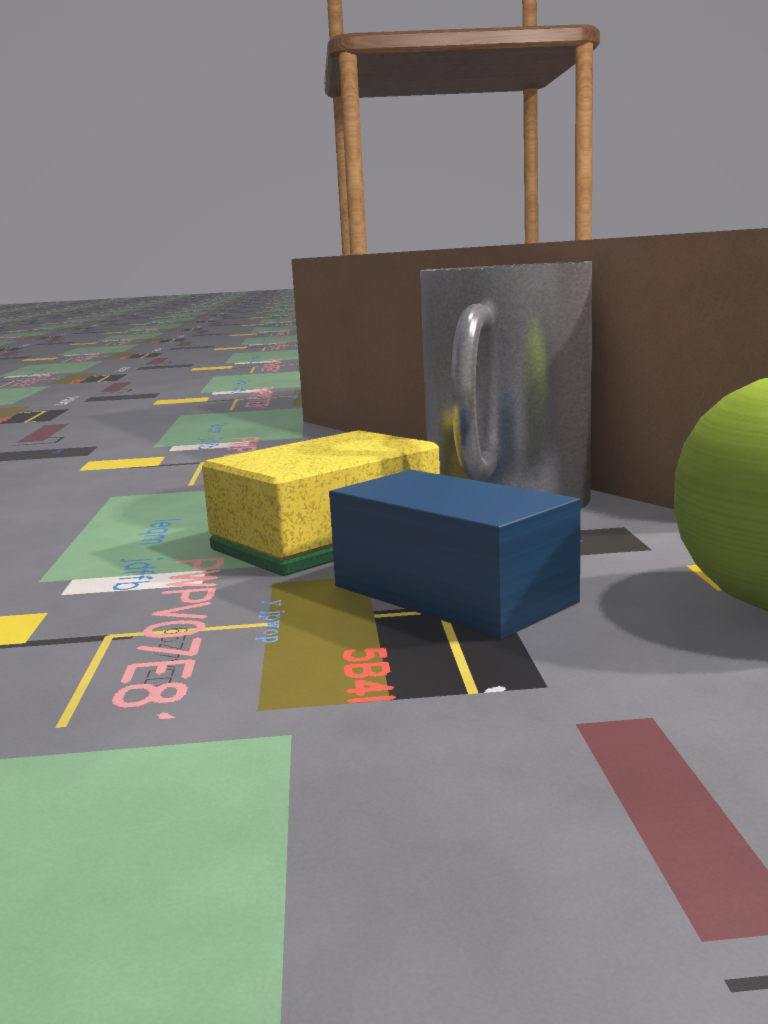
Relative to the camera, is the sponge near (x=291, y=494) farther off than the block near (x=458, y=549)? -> Yes.
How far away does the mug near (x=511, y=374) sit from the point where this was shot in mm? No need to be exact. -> 402 mm.
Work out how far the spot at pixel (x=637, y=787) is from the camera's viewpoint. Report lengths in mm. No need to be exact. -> 207 mm.
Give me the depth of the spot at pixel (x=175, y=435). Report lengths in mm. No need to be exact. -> 683 mm.
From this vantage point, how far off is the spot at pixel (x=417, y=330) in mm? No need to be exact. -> 566 mm.
